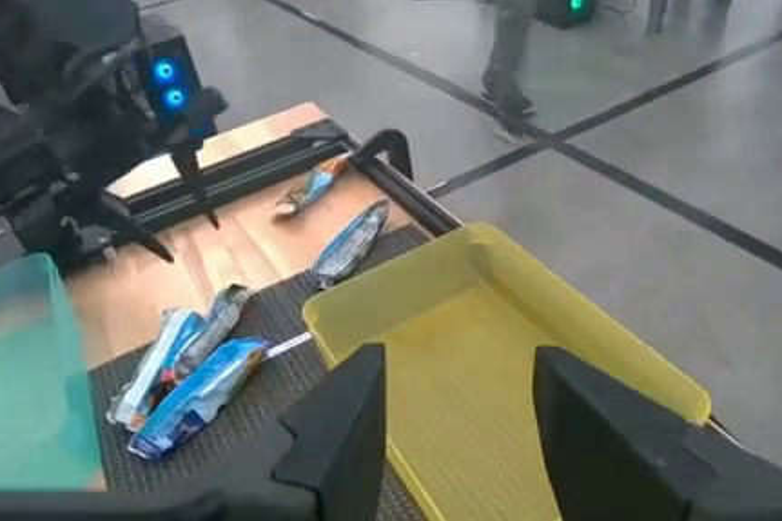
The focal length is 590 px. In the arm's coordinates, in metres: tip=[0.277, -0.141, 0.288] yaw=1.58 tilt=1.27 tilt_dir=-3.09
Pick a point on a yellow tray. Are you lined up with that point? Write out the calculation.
Yellow tray: at (507, 347)
Spot straight below the gripper: below the picture
Gap right in the picture ≈ 0.041 m
Gap up in the picture ≈ 0.280 m
Picture right, in the arm's axes = (cos(yaw), sin(yaw)) = (cos(1.58), sin(1.58)) = (-0.009, 1.000)
Picture up, in the arm's axes = (-sin(yaw), cos(yaw)) = (-1.000, -0.009)
Move = gap right × picture right + gap up × picture up = 0.041 × (-0.009, 1.000) + 0.280 × (-1.000, -0.009) = (-0.280, 0.038) m
Goal = tip + move = (0.277, -0.141) + (-0.280, 0.038) = (-0.003, -0.103) m
Length of the move = √((-0.280)² + 0.038²) = 0.283 m
Lined up (within 0.02 m)? 0.283 ≥ 0.02, so no
